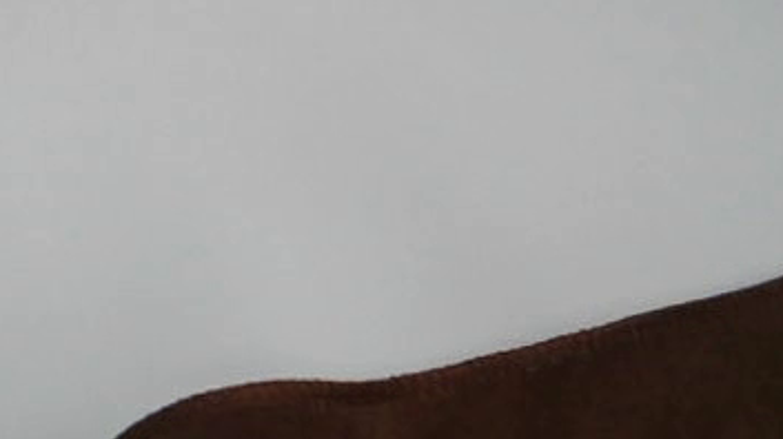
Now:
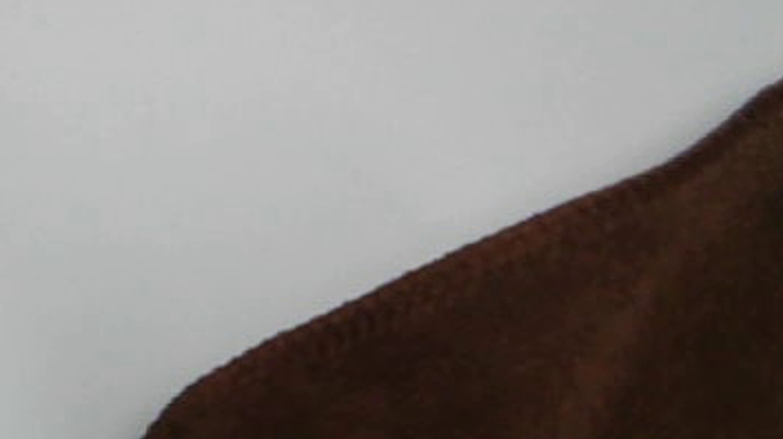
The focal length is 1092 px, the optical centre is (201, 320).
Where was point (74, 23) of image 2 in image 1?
out of view
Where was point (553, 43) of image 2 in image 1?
[268, 319]
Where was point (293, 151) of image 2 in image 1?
[49, 368]
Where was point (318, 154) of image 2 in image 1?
[67, 374]
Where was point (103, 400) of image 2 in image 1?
out of view
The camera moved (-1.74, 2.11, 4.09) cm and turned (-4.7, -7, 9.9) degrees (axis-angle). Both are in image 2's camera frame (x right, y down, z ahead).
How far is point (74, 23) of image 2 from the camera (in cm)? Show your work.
Match in image 1: out of view, so can't triangulate
Depth by eye ≈ 19.7 cm
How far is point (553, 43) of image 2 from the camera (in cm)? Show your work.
Match in image 1: (268, 319)
Lens distortion: small
Corrected for the turn = (268, 319) rotated by (4.7, 7, -9.9) degrees = (395, 205)
Disparity in y = 205 - 43 = 162 px
Pixels from centre = 205 - 320 = -115 px
Depth = (focal length × move down - pixels from centre × move ahead) / disparity = (1092 × 2.11 - (-115) × 4.09) / 162 = (2304.12 - (-470.35)) / 162 = 2774.47 / 162 = 17.1 cm
